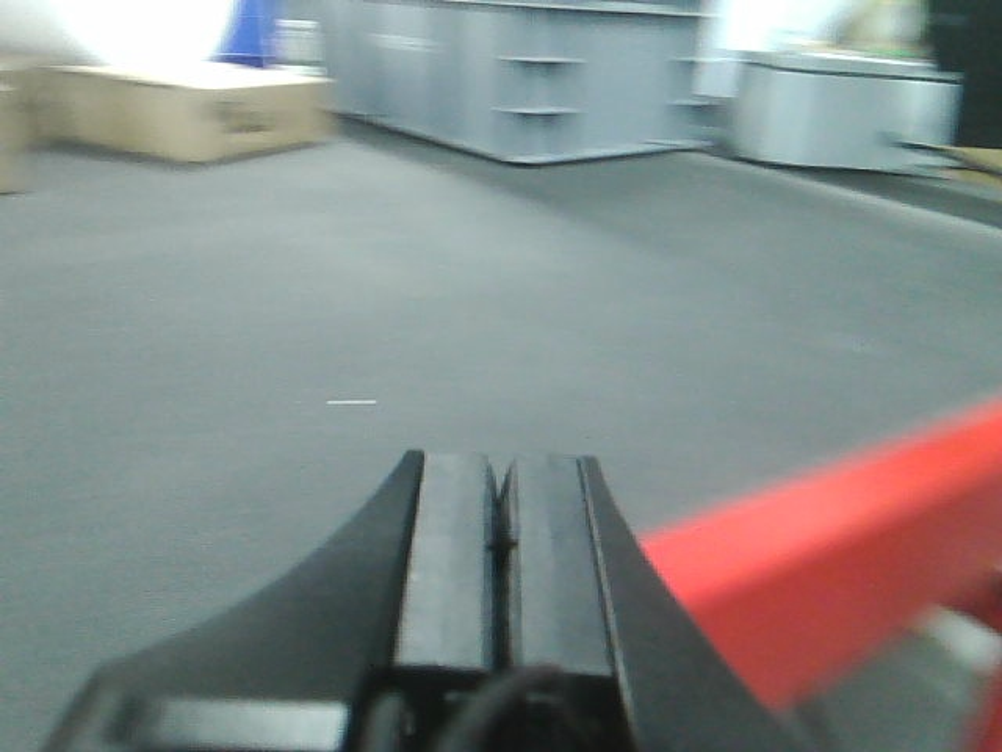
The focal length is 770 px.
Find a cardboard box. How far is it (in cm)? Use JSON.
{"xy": [207, 110], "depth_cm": 94.1}
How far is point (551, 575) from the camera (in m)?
0.08
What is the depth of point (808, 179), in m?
1.08
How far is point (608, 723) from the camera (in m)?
0.07
